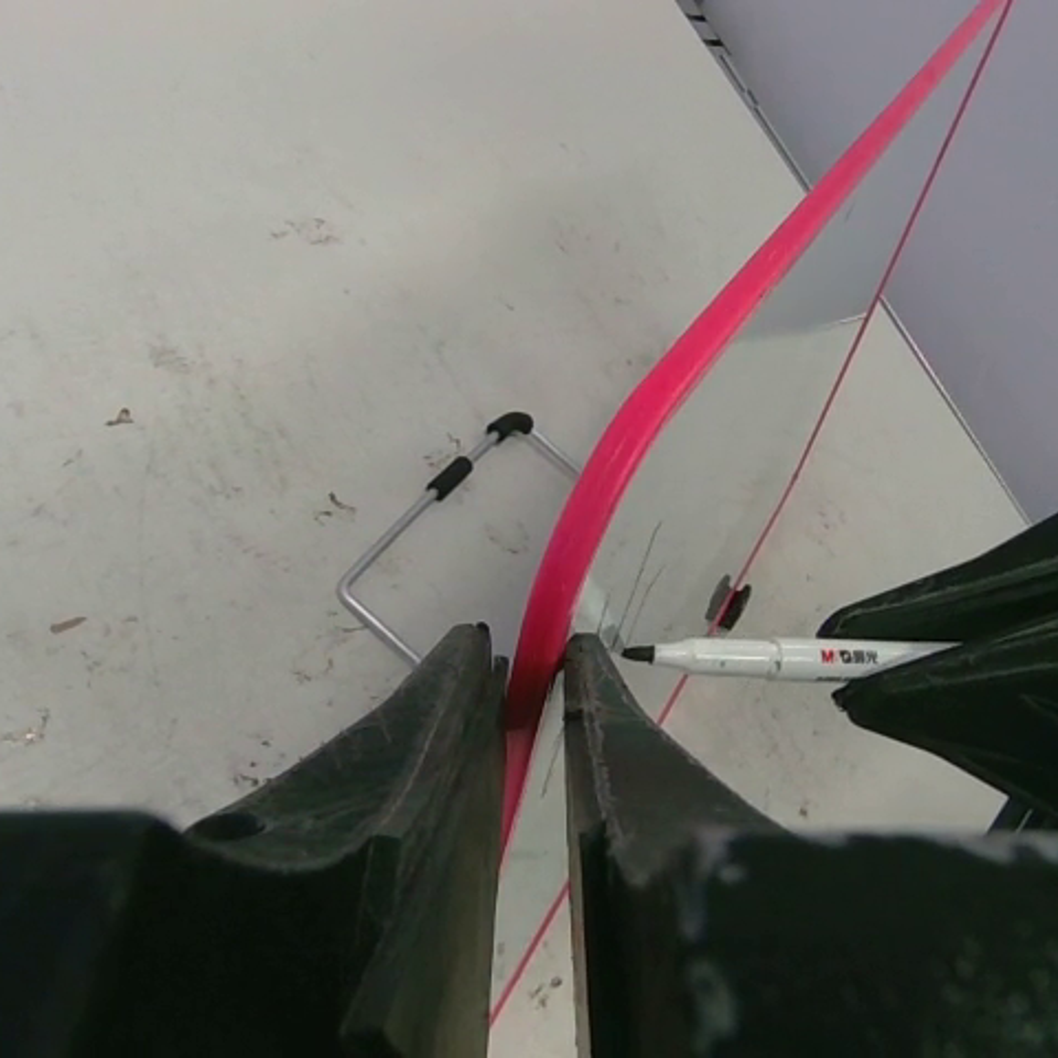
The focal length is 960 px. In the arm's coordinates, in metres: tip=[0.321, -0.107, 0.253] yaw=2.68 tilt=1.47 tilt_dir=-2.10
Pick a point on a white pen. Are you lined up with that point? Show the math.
White pen: pixel (770, 660)
Spot straight below the gripper: (145, 904)
Error right in the image ≈ 0.080 m
Error up in the image ≈ 0.028 m
Image right, in the arm's axes = (cos(yaw), sin(yaw)) = (cos(2.68), sin(2.68)) = (-0.895, 0.445)
Image up, in the arm's axes = (-sin(yaw), cos(yaw)) = (-0.445, -0.895)
Move = error right × image right + error up × image up = 0.080 × (-0.895, 0.445) + 0.028 × (-0.445, -0.895) = (-0.084, 0.011) m
New position = tip + move = (0.321, -0.107) + (-0.084, 0.011) = (0.237, -0.096) m
Distance to move = √((-0.084)² + 0.011²) = 0.085 m
Lined up (within 0.02 m)? 0.085 ≥ 0.02, so no
